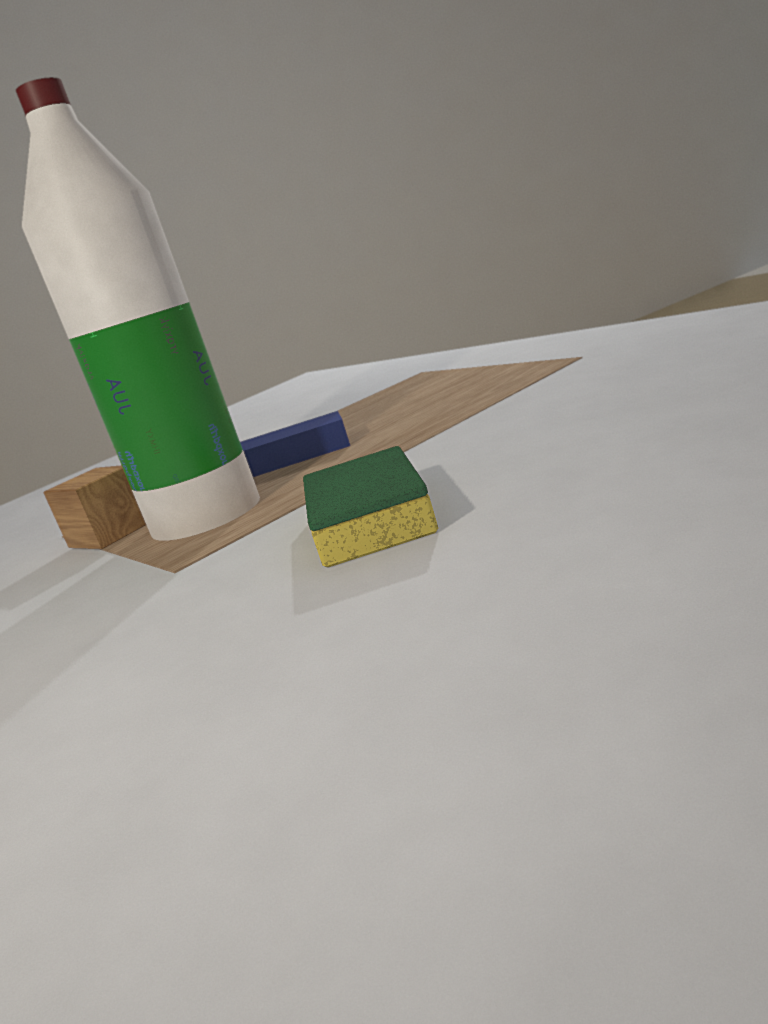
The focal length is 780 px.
**Between the sponge near column 367, row 506 and the surface at column 139, row 357, what's closest to the camera?**
the sponge near column 367, row 506

**depth check: the block near column 295, row 443 vs the bottle near column 130, row 324, which is farther**
the block

**Camera-to-surface at column 77, row 515 range?**
60.2 centimeters

**Okay, the surface at column 122, row 452 versus the surface at column 31, row 289: which one's closer to the camera?**
the surface at column 122, row 452

**Along the viewing direction, how far away is the surface at column 361, row 145?**
345.0 centimeters

**Estimate the distance from the camera to the surface at column 116, row 445.**
56.1 centimeters

**If you stretched a string from the sponge near column 367, row 506 straight to the bottle near column 130, row 324, how long would it be?**
22.2 centimeters

**how far the surface at column 77, row 515 from the block near column 295, row 443**
18.7 centimeters

